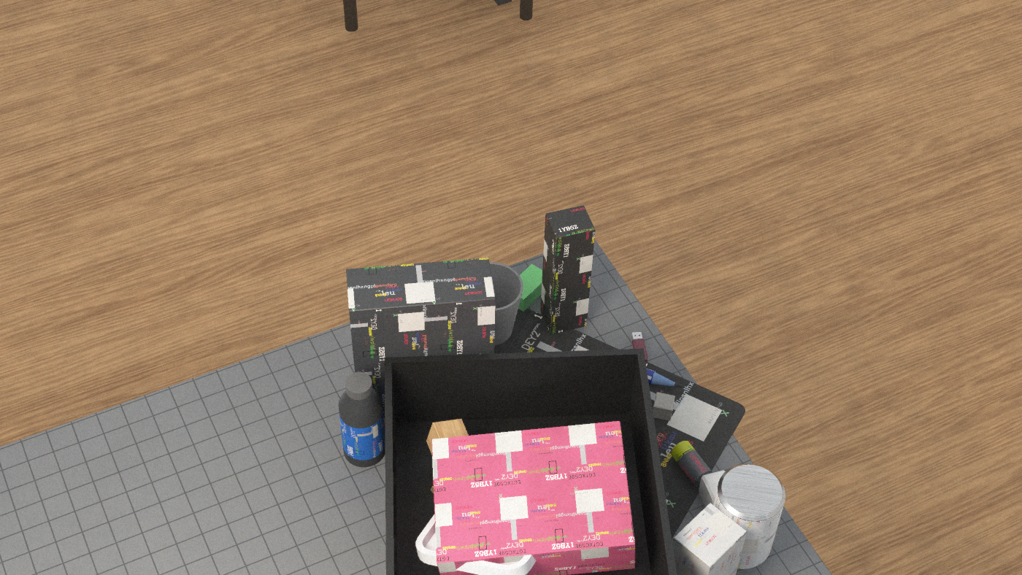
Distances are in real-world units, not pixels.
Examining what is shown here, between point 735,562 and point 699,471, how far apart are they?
13.5cm

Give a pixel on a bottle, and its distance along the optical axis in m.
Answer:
(361, 422), 1.733 m

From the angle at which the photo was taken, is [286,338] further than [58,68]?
No

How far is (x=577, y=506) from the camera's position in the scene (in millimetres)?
1633

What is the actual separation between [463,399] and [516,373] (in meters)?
0.078

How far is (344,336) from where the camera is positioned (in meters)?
1.931

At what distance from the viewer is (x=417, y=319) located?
1.716 meters

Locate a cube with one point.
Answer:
[663, 406]

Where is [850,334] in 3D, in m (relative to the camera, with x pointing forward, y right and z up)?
(2.774, 0.617, -0.085)

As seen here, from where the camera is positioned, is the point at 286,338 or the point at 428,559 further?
the point at 286,338

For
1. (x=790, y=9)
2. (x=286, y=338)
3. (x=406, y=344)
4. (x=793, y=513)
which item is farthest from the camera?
(x=790, y=9)

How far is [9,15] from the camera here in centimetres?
330.7

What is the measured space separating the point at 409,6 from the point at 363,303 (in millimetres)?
1773

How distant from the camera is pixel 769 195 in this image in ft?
9.838

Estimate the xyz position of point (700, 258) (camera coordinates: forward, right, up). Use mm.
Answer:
(2887, 358, 54)

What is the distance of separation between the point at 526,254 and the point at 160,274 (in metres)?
0.683

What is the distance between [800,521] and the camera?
251.4 centimetres

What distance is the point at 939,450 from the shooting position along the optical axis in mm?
2612

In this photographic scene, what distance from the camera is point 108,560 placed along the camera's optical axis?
1716 millimetres
